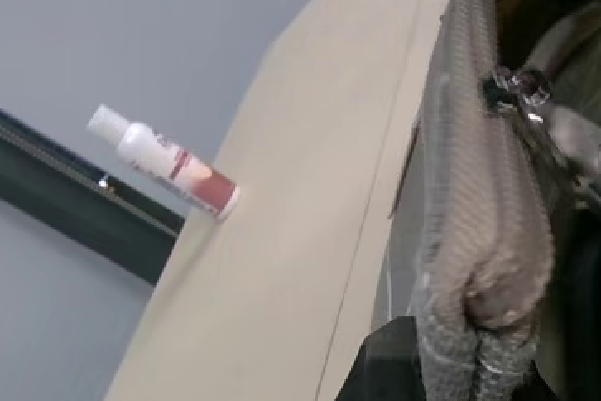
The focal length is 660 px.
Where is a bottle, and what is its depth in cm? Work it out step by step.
Position in the image: (148, 151)
Edge pixels: (93, 115), (233, 207)
Span in pixels = sqrt((233 - 93)^2 + (207 - 115)^2) = 168 px
Actual span: about 14.2 cm
Distance from the camera = focal length * actual span / span in pixels = 660 * 14.2 / 168 = 55.8 cm
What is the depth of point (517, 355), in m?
0.064
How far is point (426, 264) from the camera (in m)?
0.062
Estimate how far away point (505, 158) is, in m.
0.069
